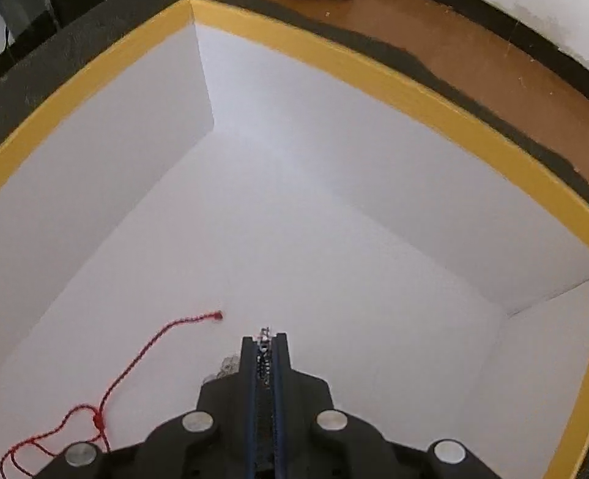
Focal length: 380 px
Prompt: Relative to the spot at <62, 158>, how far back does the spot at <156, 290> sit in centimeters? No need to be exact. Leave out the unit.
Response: 5

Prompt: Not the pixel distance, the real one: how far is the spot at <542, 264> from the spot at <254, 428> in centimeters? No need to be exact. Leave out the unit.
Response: 15

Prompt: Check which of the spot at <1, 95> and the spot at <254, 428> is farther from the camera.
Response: spot at <1, 95>

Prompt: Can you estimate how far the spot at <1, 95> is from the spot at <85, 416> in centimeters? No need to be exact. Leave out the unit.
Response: 32

